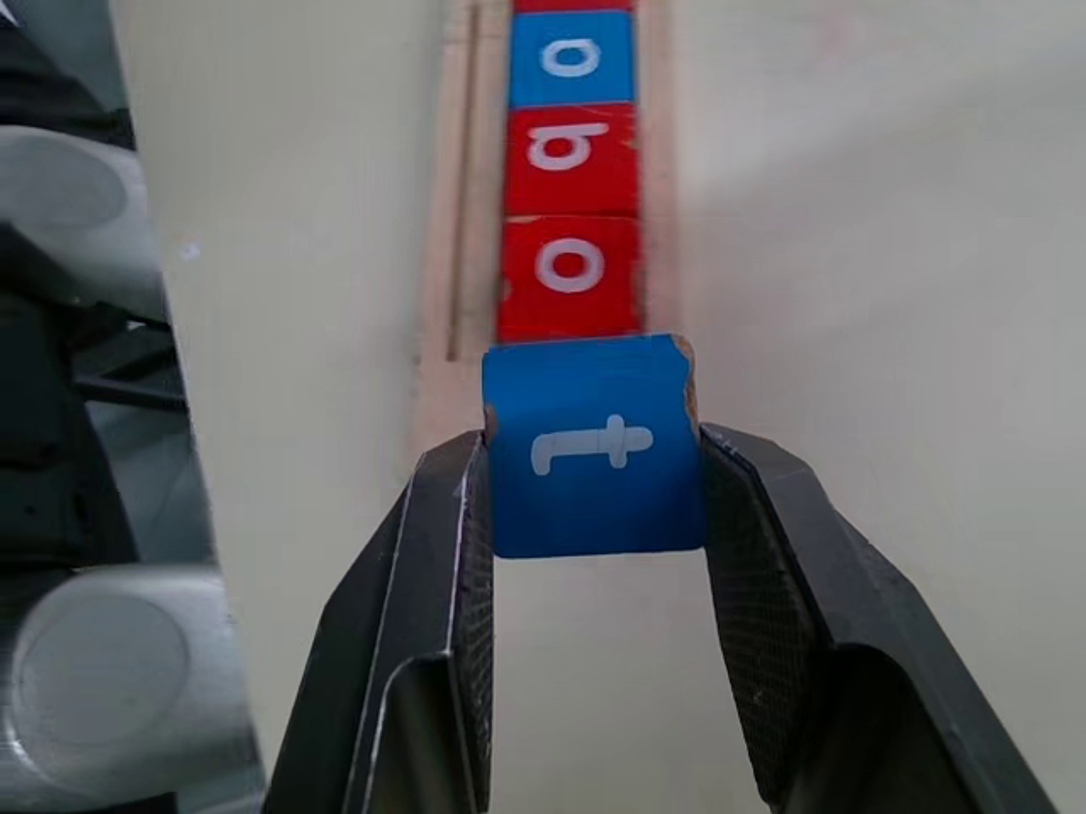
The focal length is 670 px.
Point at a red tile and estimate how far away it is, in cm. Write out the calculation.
Pixel: (570, 270)
Endpoints: (503, 279), (639, 277)
Size in the image = sqrt((639 - 503)^2 + (279 - 277)^2) = 136 px
Actual size ≈ 3.2 cm
Depth = focal length * actual size / size in the image = 670 * 3.2 / 136 = 15.8 cm
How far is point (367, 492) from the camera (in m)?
0.15
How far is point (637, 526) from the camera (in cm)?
9.5
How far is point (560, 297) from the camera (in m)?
0.16
